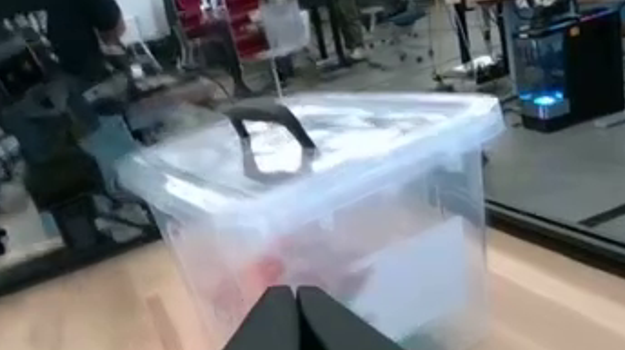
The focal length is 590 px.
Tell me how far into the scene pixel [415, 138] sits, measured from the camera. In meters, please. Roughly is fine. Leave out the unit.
0.33
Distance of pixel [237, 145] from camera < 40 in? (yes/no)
Yes
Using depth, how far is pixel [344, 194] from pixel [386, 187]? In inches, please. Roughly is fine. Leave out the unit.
1
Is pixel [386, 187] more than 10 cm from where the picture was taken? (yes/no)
Yes
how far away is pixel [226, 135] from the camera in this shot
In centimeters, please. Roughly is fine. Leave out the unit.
45
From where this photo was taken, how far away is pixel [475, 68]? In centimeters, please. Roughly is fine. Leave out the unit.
395
